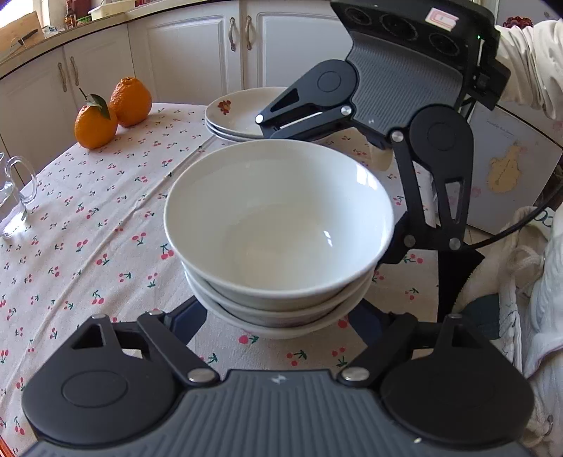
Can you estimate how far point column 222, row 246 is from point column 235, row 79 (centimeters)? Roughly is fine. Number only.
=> 100
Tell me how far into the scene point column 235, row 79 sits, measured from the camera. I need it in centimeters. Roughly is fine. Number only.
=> 90
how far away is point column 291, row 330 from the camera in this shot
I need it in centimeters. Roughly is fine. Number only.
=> 11
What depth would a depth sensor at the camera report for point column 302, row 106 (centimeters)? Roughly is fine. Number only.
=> 17
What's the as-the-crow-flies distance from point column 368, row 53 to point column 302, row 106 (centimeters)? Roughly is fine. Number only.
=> 6
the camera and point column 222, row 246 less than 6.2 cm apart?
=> no
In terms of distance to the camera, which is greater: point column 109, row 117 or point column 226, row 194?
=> point column 109, row 117
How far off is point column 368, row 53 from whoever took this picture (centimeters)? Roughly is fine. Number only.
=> 14
